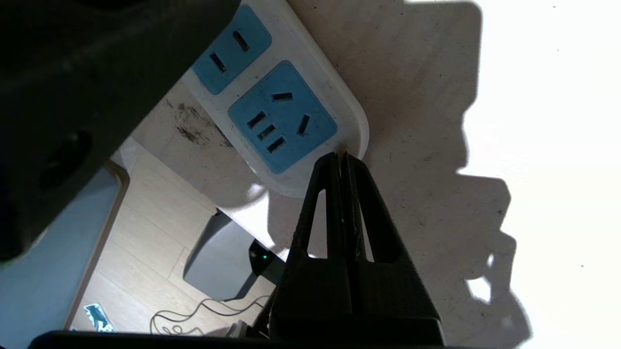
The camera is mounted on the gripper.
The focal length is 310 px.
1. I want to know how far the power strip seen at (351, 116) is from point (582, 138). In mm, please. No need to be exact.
about 90 millimetres
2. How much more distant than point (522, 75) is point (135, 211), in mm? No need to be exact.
about 1001 millimetres
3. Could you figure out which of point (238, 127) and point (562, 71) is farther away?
point (238, 127)
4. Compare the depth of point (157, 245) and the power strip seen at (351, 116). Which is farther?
point (157, 245)
